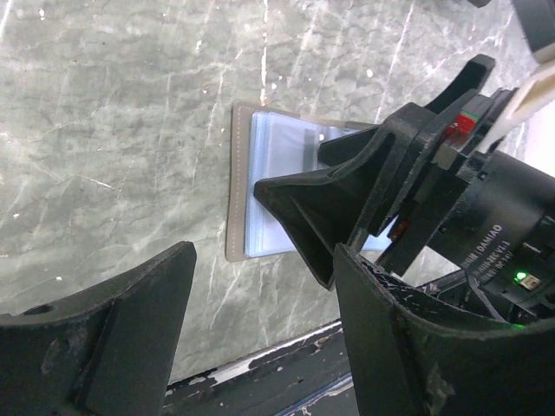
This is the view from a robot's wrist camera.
Operator: How far is the spot at (470, 122) away from the spot at (272, 51) (cm)? No need to be exact. Digits only.
Robot: 15
Operator: Give me the range from the camera to the spot at (179, 255). Give it in cm. No need to be exact. Digits only.
Robot: 13
Operator: Which is farther out, the spot at (272, 51) or the spot at (101, 95)?
Robot: spot at (272, 51)
